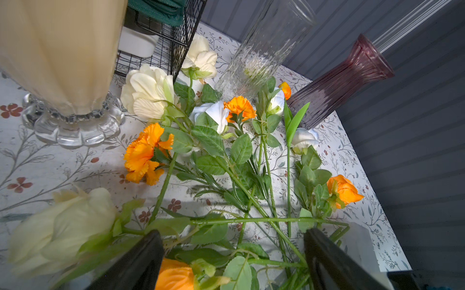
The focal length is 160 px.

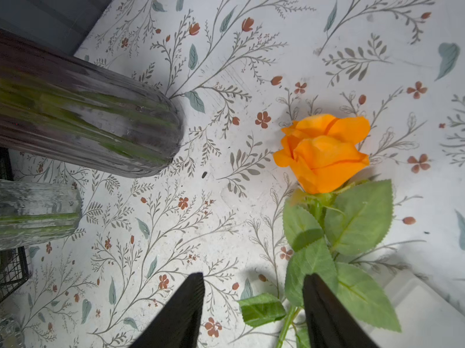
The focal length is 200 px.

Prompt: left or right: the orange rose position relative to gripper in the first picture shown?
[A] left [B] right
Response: B

